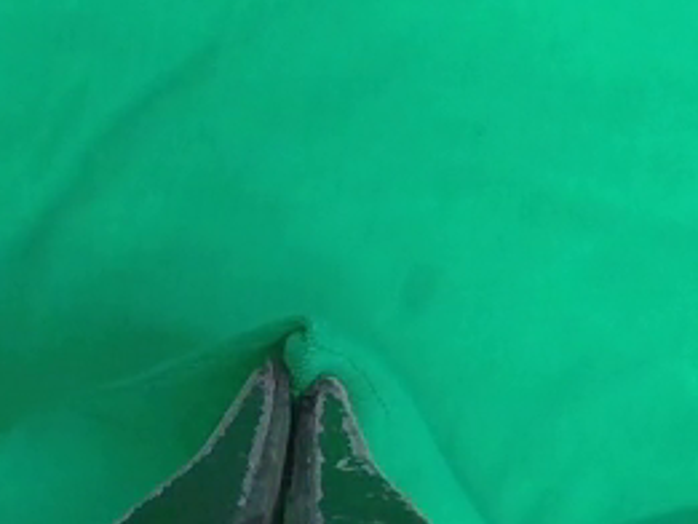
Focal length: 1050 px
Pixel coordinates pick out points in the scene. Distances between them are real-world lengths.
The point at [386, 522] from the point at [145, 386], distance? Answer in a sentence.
The distance is about 17.0 cm.

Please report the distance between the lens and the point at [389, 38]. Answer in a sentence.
Its depth is about 30.1 cm.

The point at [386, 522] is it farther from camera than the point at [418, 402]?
no

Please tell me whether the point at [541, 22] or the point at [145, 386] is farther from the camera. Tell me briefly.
The point at [541, 22], I'd say.

